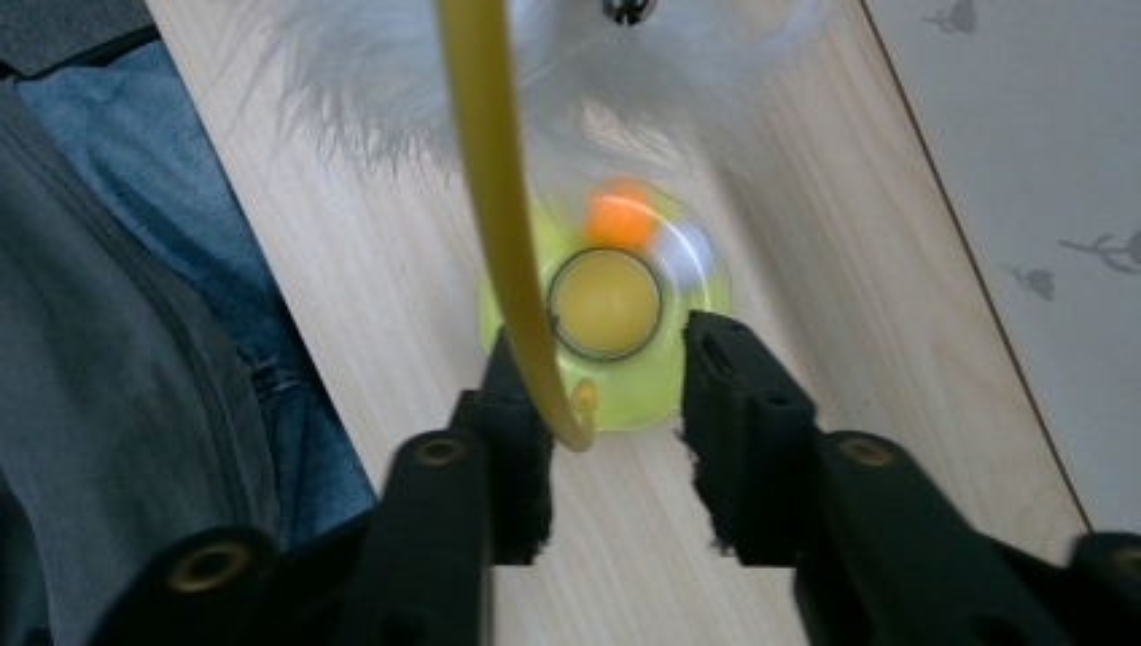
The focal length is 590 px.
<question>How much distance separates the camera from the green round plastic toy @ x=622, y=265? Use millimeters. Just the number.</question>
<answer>186</answer>
